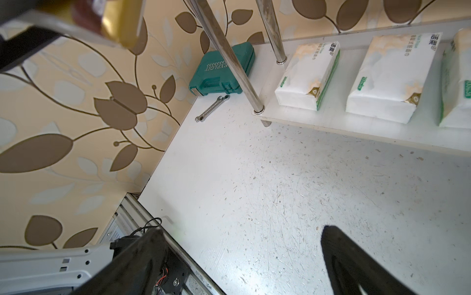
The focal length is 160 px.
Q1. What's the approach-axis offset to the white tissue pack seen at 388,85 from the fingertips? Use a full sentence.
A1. The fingertips would draw even with the white tissue pack seen at 388,85 after a forward move of 20.3 cm.

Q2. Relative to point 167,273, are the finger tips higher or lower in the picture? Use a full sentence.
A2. The finger tips are higher in the picture.

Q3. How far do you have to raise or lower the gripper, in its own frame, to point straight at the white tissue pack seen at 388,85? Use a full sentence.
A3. In the eye-in-hand camera, the up/down gap between the gripper's aim and the white tissue pack seen at 388,85 is 5.1 cm up.

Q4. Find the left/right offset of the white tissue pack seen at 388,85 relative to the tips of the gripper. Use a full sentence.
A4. The off-center distance of the white tissue pack seen at 388,85 from the gripper centerline is 22.7 cm right.

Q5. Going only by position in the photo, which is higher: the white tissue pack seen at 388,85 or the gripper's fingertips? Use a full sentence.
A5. In the photo, the white tissue pack seen at 388,85 appears higher than the gripper's fingertips.

